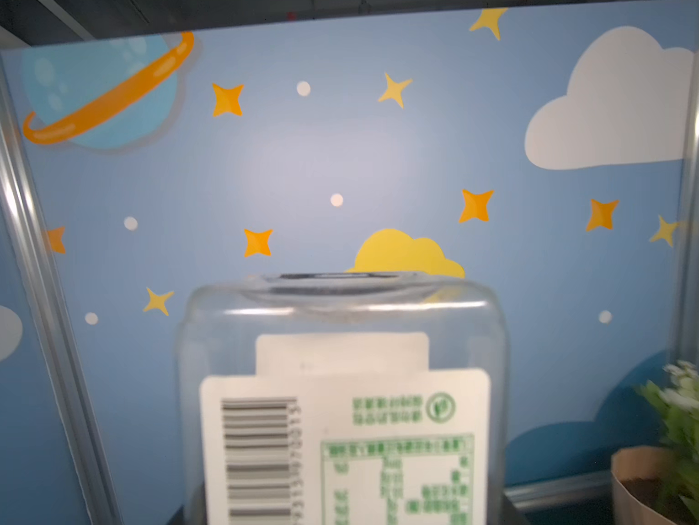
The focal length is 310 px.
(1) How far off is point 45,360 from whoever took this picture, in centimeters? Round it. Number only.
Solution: 46
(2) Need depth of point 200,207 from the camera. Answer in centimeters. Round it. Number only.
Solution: 49
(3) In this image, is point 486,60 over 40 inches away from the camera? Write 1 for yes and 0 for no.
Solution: 0
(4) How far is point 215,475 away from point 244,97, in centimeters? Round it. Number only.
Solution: 52
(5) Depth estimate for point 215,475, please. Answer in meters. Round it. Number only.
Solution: 0.05
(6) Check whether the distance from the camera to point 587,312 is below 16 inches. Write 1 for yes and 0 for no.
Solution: 0
